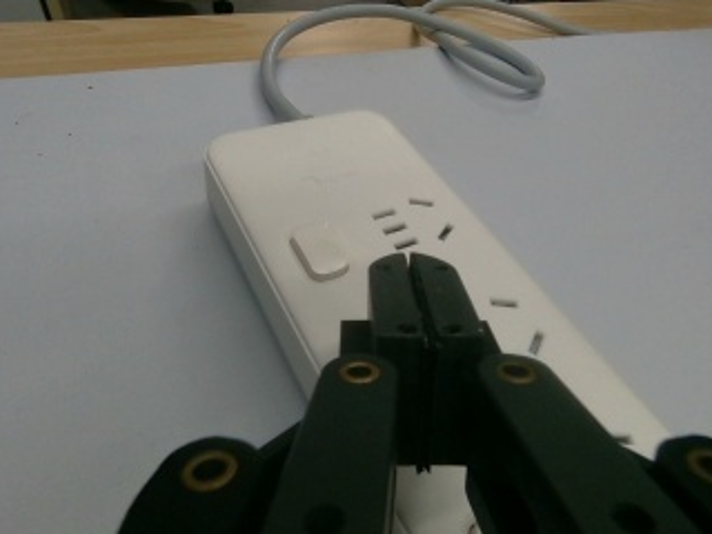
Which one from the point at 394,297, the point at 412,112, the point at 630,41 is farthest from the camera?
the point at 630,41

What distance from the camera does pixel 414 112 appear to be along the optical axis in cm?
24.1

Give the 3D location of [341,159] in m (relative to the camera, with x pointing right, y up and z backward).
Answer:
(-0.005, 0.036, -0.163)

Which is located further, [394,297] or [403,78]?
[403,78]

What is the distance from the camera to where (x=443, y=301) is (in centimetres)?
8.8

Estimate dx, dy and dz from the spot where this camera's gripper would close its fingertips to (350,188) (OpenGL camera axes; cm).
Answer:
(-1.2, 3.3, -4.1)

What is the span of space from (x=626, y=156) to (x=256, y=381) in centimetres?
21.6

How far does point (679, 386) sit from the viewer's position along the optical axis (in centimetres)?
16.0

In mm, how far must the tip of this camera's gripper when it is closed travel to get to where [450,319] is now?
30

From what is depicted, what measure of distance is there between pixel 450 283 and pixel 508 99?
20.4cm

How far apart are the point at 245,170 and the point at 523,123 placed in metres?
0.162

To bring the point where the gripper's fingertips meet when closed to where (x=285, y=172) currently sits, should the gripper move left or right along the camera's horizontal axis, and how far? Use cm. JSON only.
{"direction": "left", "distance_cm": 3.3}

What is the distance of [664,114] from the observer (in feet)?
0.919

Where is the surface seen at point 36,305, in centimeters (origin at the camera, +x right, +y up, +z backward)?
(-9.6, -1.2, -14.4)

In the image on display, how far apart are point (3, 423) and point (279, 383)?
7.0cm

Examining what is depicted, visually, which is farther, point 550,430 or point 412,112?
point 412,112

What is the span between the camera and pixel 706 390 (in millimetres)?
160

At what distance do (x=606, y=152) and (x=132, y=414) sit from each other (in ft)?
0.791

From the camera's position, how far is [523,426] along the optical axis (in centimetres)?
6.1

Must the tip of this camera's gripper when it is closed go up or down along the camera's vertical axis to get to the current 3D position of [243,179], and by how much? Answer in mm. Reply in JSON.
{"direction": "up", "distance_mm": 35}

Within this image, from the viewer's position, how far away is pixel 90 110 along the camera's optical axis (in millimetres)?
204

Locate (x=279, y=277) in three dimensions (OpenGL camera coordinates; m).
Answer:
(-0.020, -0.003, -0.129)

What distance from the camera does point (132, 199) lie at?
0.176 metres

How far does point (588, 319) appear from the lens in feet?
0.567

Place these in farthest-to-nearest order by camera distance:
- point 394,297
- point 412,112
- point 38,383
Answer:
point 412,112, point 38,383, point 394,297

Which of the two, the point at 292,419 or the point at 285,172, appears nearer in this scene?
the point at 292,419
